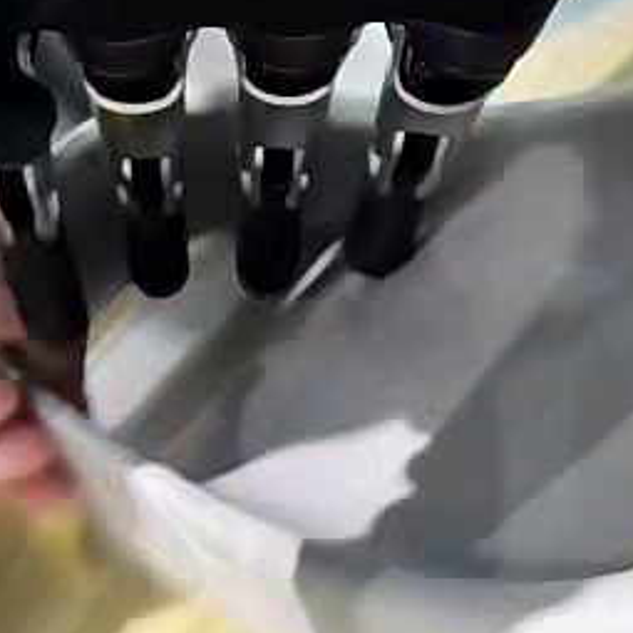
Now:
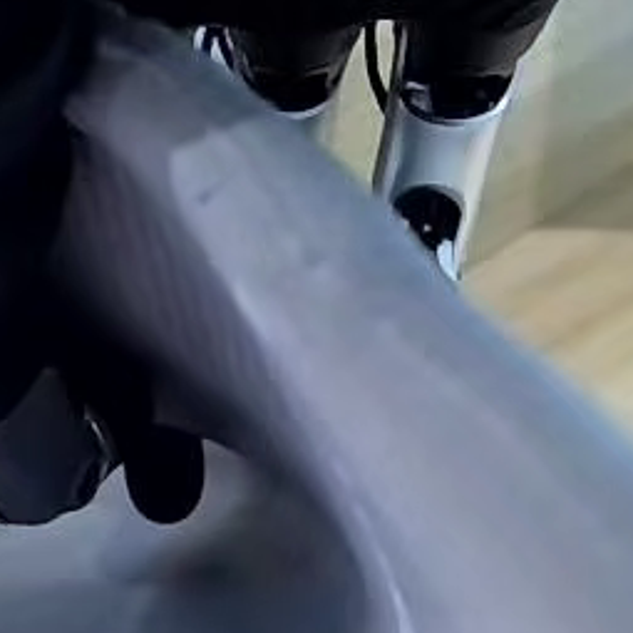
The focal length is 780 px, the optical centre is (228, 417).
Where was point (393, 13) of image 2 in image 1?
on the gripper
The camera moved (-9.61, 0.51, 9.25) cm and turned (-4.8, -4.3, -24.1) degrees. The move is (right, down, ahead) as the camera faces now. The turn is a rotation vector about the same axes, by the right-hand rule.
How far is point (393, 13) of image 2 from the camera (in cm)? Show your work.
Same point in image 1: it moves with the camera, so can't triangulate
Depth ~ 8.2 cm
